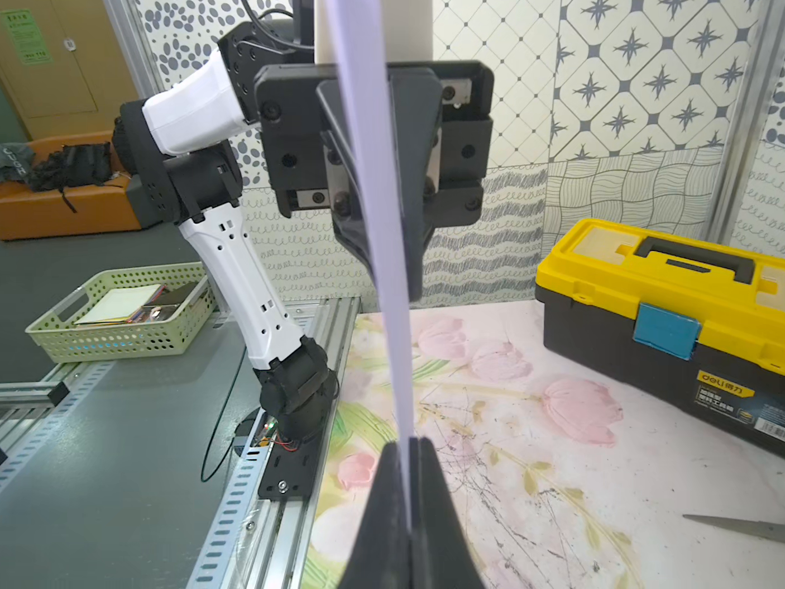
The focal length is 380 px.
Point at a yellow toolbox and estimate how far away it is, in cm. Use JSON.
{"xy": [745, 336], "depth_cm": 42.6}
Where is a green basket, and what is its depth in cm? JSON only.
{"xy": [94, 343], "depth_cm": 72.5}
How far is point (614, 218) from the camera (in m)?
0.748
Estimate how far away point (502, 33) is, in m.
0.607
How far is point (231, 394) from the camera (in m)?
0.641
